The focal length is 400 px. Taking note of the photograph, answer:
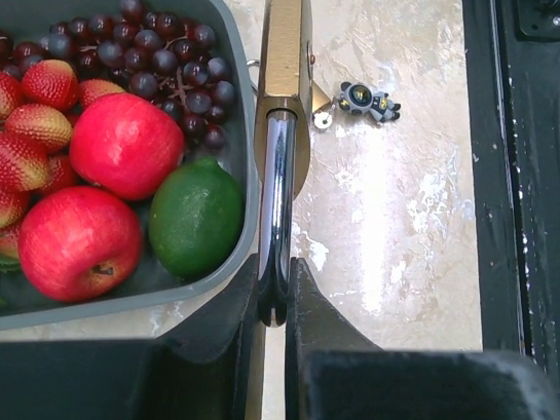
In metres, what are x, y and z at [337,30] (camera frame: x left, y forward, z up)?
(-0.056, 0.381, 0.175)

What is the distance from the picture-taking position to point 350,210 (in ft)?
1.135

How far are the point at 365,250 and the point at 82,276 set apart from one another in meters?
0.214

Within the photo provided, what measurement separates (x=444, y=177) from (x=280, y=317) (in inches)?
11.64

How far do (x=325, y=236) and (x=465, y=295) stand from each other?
13.0cm

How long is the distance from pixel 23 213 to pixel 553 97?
18.36 inches

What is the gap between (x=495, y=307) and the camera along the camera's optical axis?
0.334 metres

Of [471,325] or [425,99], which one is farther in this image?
[425,99]

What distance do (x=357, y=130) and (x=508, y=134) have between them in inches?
5.78

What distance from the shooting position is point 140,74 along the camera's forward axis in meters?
0.304

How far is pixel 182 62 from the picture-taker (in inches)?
12.52

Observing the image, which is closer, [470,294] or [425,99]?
[470,294]

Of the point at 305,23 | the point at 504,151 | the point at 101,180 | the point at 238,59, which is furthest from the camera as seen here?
the point at 504,151

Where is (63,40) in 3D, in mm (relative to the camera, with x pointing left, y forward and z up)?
(174, 324, 136)

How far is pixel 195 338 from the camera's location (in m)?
0.078

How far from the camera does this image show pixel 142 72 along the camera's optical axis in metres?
0.305

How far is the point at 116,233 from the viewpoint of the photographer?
27.3cm

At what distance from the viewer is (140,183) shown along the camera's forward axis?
0.287m

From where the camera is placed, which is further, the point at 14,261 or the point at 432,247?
the point at 432,247

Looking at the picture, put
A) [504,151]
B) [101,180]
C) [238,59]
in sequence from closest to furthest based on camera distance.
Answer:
[101,180] < [238,59] < [504,151]

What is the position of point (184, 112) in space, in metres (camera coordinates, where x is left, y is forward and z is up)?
(0.076, 0.321, 0.078)

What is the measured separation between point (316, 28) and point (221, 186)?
201 mm

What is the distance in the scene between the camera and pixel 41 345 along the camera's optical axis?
0.130 ft
